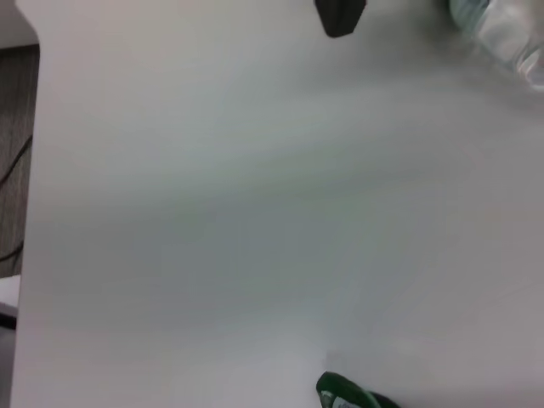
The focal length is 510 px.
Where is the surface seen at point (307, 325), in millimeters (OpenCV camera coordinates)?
(13, 53, 227)

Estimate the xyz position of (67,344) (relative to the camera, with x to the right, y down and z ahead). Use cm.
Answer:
(-9.8, 6.5, 24.3)

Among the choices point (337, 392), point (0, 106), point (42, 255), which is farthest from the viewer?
point (0, 106)

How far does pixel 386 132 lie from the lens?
0.255m

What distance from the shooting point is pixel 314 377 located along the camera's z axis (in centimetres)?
21.8

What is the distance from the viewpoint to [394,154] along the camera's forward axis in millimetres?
250

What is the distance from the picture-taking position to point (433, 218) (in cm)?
23.5

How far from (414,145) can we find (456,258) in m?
0.059

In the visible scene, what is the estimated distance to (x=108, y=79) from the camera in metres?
0.298

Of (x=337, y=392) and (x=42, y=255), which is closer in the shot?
(x=337, y=392)

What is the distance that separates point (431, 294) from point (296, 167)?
0.287 ft

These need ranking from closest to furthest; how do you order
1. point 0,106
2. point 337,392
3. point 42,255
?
point 337,392
point 42,255
point 0,106

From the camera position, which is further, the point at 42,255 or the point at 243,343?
the point at 42,255

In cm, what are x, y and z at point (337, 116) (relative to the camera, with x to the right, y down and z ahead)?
(3.1, -4.6, 26.3)

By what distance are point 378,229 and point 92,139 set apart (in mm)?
162

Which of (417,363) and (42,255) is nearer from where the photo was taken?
(417,363)

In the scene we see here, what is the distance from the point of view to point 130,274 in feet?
0.822

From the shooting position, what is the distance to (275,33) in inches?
11.41

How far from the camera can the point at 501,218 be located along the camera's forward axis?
0.229 metres

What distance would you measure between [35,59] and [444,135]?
1.470 meters

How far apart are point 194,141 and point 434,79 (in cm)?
12.7

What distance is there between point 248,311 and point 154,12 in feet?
0.627

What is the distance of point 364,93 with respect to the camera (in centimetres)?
26.5
